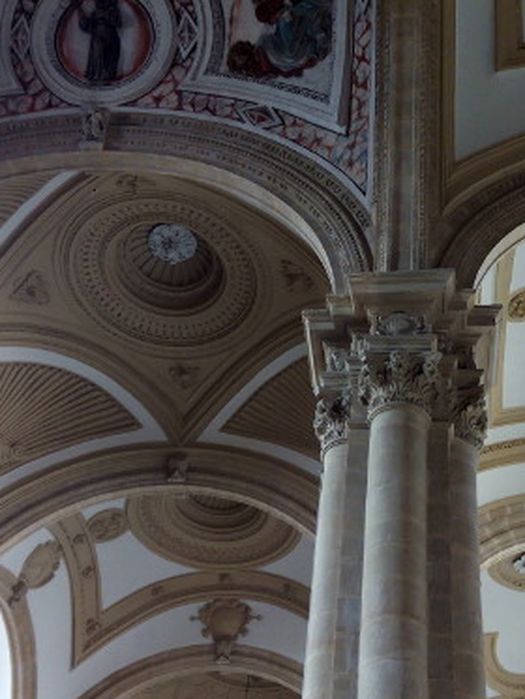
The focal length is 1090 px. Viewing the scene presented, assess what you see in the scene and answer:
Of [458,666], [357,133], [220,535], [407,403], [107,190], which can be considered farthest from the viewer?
[220,535]

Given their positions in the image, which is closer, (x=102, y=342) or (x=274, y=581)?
(x=102, y=342)

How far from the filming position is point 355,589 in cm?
641

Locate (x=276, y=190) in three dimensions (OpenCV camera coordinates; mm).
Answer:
(123, -1323, 9334)

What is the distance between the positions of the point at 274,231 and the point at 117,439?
3254 millimetres

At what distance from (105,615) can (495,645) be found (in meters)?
5.44

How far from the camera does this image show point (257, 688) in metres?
18.4

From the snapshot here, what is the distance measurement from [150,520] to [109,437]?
2243 millimetres

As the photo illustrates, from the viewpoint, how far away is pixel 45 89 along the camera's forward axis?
34.0 ft

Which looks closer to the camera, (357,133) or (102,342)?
(357,133)

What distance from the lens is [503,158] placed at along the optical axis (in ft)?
29.8

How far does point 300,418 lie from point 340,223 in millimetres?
4158

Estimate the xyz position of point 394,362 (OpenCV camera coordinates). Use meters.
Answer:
(0.88, 0.09, 7.27)

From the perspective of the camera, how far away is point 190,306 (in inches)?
489

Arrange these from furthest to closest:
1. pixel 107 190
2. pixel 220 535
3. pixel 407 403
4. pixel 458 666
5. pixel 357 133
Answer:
1. pixel 220 535
2. pixel 107 190
3. pixel 357 133
4. pixel 407 403
5. pixel 458 666

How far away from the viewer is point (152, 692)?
17964 millimetres

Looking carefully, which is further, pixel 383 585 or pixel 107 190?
pixel 107 190

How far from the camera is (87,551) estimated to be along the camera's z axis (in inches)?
582

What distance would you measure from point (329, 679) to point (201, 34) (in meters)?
6.38

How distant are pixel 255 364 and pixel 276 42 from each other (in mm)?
3778

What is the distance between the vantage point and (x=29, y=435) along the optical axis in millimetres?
12823

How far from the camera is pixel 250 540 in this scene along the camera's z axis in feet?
49.0

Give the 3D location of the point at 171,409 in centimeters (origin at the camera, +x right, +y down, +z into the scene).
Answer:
(-106, 71, 1292)
